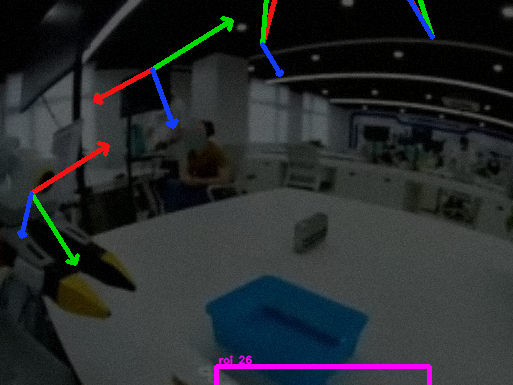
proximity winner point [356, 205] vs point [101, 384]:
point [101, 384]
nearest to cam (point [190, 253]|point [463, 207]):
point [190, 253]
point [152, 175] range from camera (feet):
7.2
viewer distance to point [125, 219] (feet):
8.8
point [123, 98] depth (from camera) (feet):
6.3
